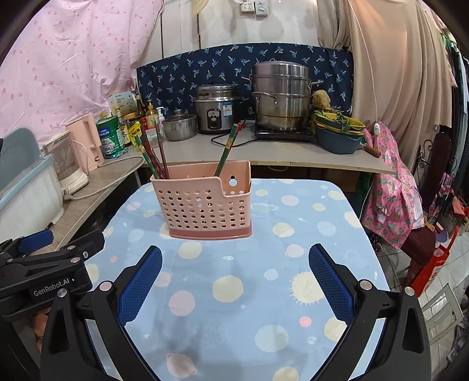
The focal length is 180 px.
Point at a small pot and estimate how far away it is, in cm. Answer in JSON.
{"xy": [179, 126], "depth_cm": 83.3}
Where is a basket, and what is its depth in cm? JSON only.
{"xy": [202, 205], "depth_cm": 33.5}
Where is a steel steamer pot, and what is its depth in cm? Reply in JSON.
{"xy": [282, 85], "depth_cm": 64.0}
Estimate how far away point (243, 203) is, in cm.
33.8
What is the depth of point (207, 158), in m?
0.657
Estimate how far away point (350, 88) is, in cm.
78.2
